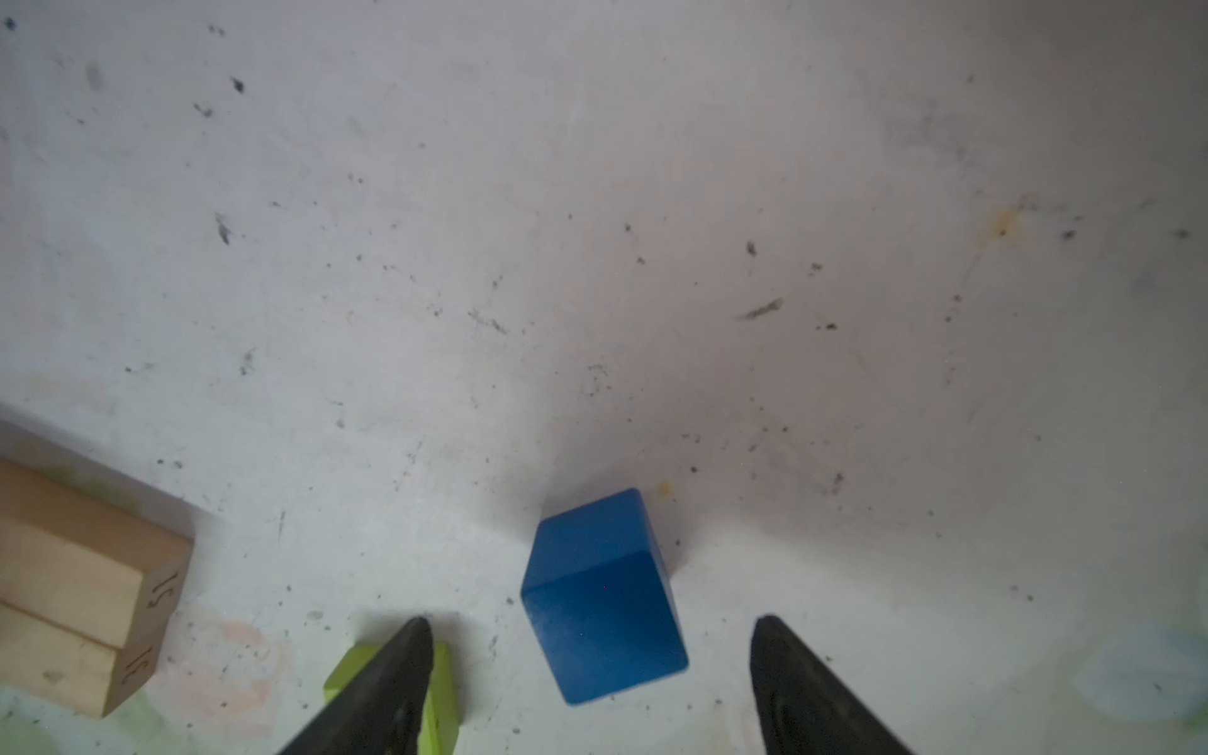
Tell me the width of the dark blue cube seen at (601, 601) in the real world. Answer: Somewhere near 3.1 cm.
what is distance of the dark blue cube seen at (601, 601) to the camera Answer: I'd estimate 9.1 cm.
